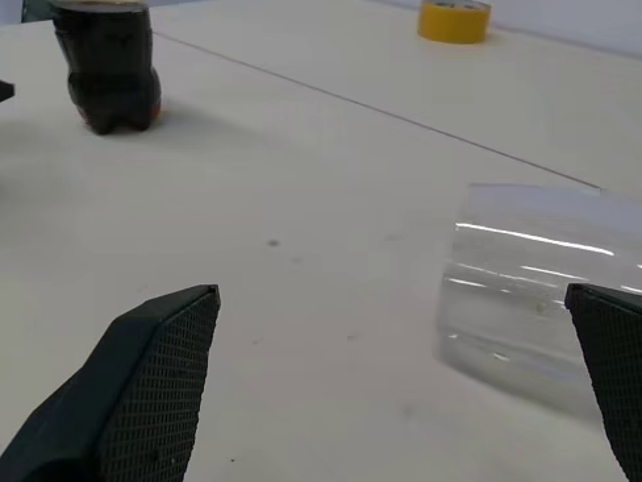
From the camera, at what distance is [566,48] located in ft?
1.978

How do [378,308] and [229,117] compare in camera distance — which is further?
[229,117]

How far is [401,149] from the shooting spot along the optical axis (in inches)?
13.94

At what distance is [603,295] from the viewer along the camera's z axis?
90 millimetres

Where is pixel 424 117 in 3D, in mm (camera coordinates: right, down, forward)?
(80, -95, 402)

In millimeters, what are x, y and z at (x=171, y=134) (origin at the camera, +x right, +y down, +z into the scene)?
(-103, -73, 365)

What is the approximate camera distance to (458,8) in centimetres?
60.6

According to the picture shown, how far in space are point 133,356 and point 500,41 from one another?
2.134 ft

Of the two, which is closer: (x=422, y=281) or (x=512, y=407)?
(x=512, y=407)

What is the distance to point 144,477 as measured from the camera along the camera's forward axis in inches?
2.62

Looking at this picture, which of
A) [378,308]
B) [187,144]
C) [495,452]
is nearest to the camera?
[495,452]

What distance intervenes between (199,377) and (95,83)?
30.2cm

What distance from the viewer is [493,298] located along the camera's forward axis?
0.224 m

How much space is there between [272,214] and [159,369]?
21.1 cm

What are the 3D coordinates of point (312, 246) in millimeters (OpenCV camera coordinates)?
(-4, 3, 257)

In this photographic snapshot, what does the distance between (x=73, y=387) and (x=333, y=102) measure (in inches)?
15.20

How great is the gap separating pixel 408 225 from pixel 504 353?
9.2 centimetres

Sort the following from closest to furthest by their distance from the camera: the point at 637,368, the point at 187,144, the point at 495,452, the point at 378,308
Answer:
the point at 637,368 < the point at 495,452 < the point at 378,308 < the point at 187,144

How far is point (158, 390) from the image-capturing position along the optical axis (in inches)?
2.82

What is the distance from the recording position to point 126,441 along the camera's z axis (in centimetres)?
6.3

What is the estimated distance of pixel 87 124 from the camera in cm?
37.6

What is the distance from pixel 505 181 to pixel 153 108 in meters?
0.240

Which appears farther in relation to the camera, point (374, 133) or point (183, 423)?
point (374, 133)
